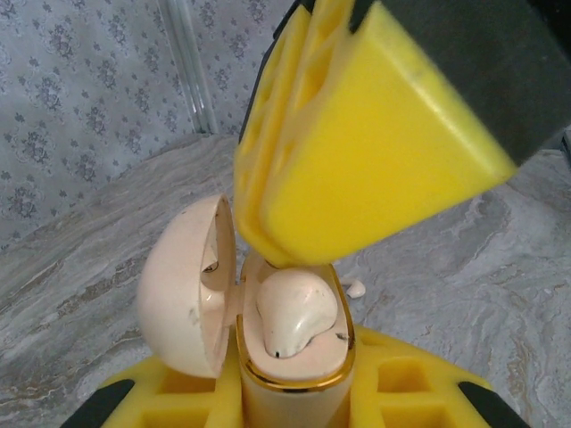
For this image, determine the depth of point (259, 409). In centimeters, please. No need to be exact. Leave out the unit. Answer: 6
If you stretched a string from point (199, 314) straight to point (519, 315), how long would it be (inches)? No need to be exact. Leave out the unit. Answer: 13
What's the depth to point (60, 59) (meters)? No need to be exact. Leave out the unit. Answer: 0.55
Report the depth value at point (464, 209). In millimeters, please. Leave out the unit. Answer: 428
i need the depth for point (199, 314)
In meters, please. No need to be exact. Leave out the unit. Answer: 0.06
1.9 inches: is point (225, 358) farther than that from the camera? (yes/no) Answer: yes
